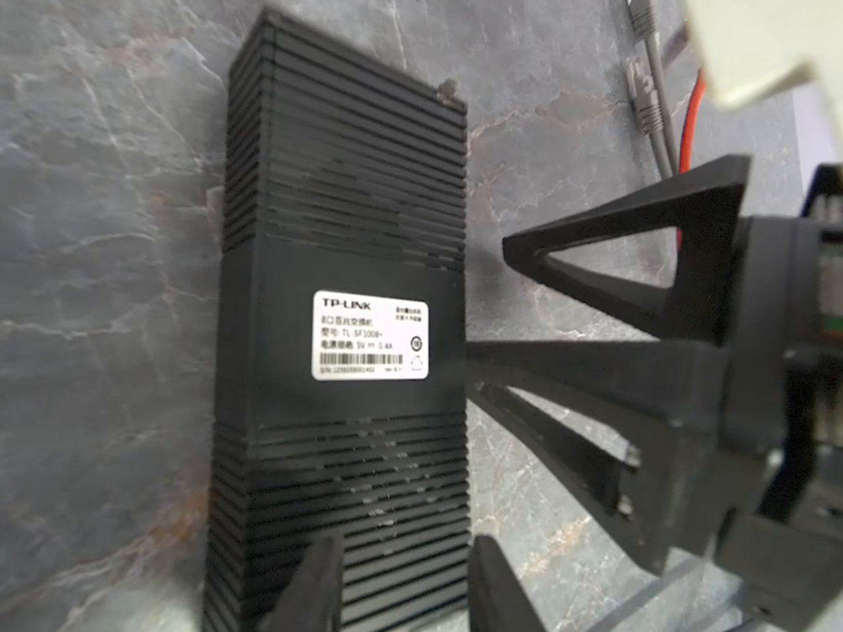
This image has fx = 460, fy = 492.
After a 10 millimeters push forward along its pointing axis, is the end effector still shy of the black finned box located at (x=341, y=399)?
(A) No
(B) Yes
(B)

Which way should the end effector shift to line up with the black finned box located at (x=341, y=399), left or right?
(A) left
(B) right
(A)

